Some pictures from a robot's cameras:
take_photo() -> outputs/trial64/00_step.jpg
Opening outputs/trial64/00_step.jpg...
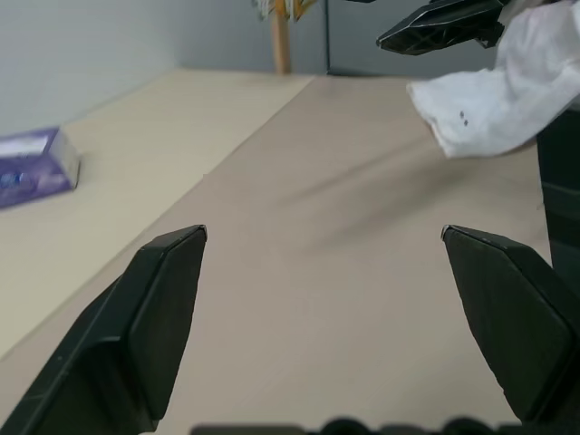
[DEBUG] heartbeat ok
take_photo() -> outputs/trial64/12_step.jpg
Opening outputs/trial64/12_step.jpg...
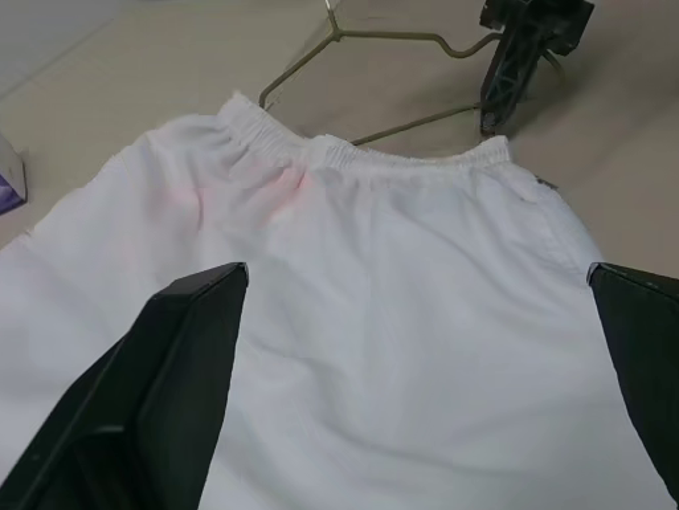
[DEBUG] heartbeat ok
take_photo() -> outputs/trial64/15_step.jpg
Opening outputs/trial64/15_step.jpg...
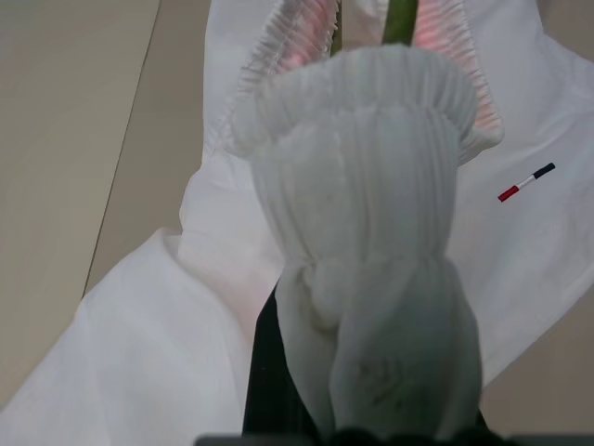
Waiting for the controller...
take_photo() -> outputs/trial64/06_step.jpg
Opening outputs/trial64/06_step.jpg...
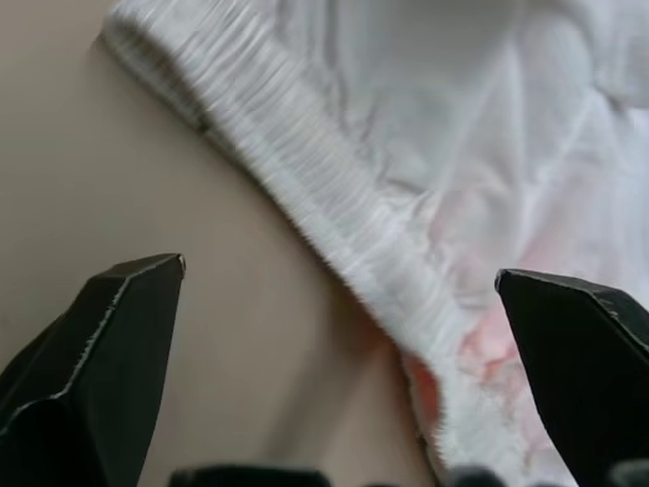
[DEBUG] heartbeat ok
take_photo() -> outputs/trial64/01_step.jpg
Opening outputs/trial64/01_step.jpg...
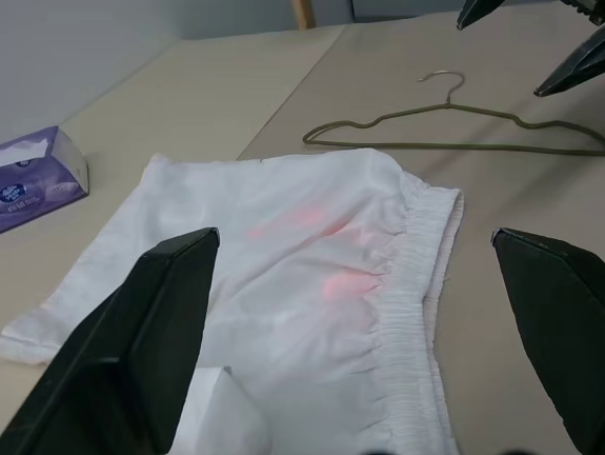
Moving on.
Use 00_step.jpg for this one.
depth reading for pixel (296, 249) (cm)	33.0
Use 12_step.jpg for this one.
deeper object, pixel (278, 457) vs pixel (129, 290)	pixel (129, 290)
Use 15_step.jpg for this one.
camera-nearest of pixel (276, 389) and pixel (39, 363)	pixel (276, 389)
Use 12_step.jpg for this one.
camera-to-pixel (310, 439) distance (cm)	23.2
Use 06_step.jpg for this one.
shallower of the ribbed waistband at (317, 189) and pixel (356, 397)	ribbed waistband at (317, 189)
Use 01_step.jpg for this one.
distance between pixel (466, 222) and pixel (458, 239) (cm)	2.0
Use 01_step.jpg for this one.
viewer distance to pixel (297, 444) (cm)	21.2
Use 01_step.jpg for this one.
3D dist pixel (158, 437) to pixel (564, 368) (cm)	7.3
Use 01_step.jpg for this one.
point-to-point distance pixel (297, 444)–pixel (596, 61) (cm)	25.3
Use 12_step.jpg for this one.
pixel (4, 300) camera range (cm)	37.4
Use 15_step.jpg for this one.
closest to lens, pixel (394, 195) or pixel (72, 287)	pixel (394, 195)
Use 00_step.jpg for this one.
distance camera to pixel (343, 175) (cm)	44.7
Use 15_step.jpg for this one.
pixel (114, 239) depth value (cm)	27.0
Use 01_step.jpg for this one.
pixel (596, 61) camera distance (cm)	20.8
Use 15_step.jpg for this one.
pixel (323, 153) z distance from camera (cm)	7.2
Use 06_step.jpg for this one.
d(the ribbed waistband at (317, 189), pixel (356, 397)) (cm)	6.7
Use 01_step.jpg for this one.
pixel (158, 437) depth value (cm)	7.0
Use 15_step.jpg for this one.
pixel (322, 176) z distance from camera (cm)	7.2
